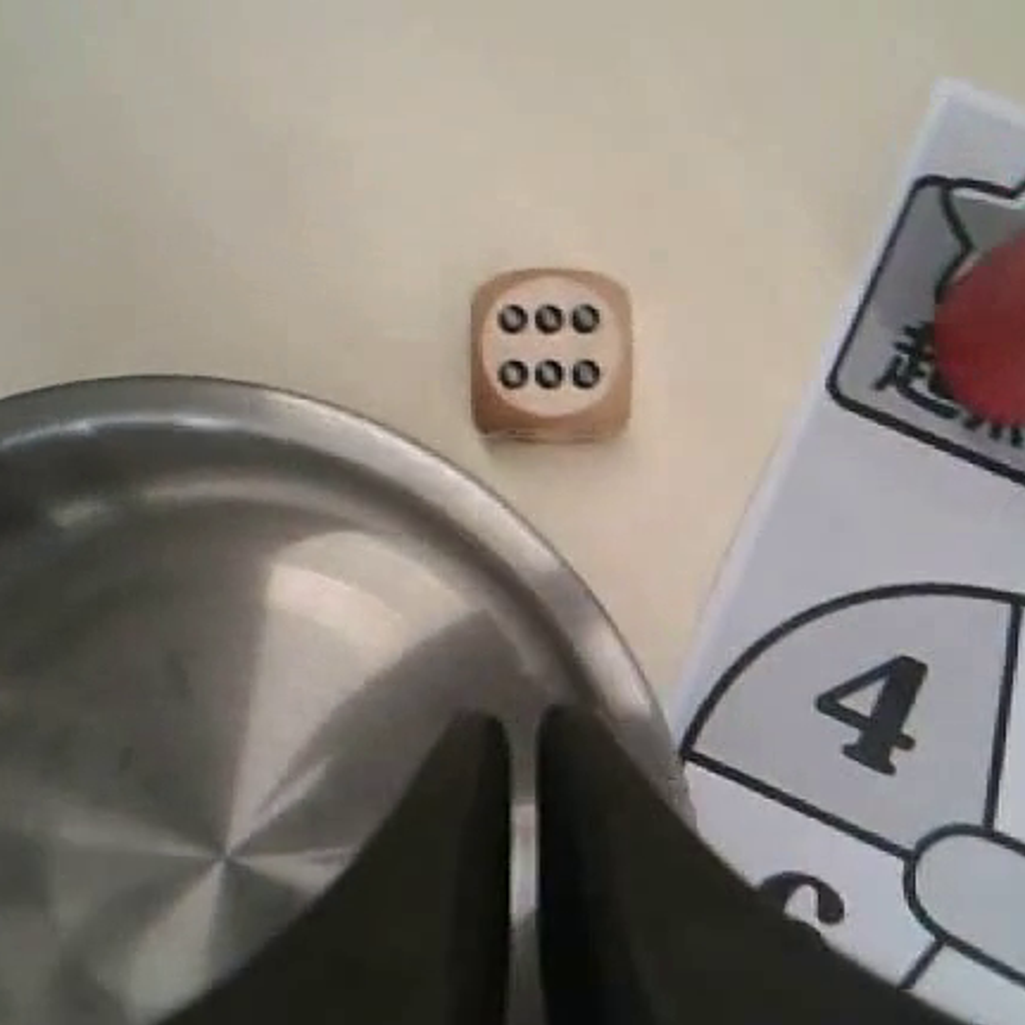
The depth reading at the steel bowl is 23.6 centimeters.
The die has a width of 2.9 centimeters.
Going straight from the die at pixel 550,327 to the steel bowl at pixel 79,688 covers 11.8 centimeters.
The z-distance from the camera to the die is 21.0 centimeters.
